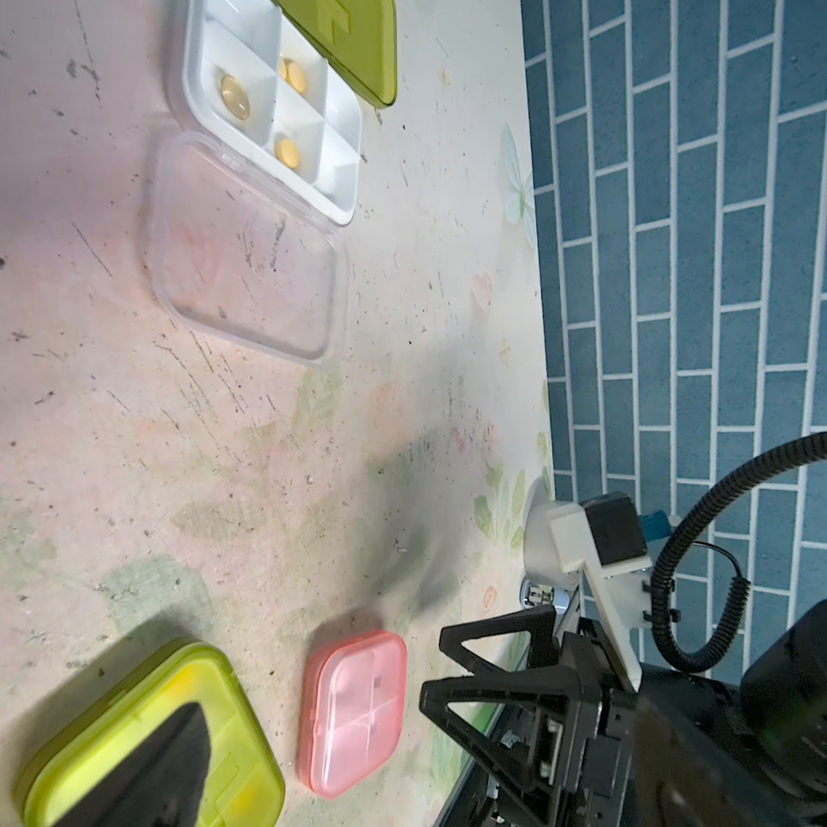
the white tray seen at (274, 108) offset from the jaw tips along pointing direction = 0.177 m
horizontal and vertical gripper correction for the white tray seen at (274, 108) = left by 0.063 m / up by 0.119 m
